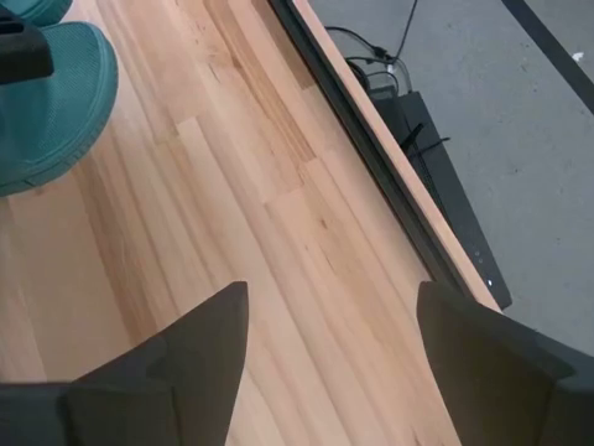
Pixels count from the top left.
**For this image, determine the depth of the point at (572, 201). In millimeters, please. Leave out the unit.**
1293

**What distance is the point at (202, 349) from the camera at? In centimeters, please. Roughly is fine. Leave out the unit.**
7

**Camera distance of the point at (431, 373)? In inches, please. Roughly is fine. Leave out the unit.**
14

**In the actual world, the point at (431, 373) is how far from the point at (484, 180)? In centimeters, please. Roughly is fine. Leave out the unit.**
113

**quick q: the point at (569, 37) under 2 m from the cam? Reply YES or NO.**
YES.

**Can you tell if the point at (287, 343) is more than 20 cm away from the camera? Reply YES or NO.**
YES.

